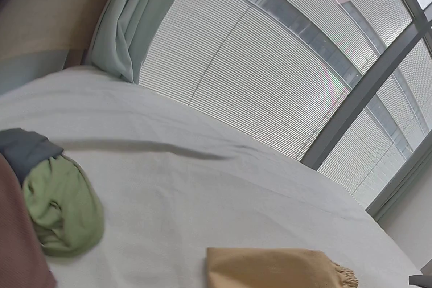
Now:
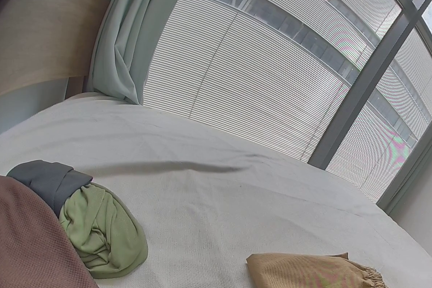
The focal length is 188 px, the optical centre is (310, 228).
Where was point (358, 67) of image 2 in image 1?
[362, 73]
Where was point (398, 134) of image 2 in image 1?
[395, 144]
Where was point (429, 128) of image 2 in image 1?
[425, 141]
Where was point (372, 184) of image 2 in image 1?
[363, 191]
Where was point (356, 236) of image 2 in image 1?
[338, 240]
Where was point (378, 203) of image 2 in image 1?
[367, 210]
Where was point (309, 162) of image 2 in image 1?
[302, 161]
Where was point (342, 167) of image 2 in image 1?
[335, 170]
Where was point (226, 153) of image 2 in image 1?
[213, 141]
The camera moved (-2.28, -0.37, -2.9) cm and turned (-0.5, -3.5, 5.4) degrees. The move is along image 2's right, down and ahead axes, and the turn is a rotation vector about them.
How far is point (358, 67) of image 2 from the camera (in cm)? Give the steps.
Match in image 1: (362, 73)
Lens distortion: too large to triangulate
Depth by eye: about 113.2 cm
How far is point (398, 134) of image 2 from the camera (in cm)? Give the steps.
Match in image 1: (395, 144)
Lens distortion: too large to triangulate
Depth by eye: about 159.7 cm
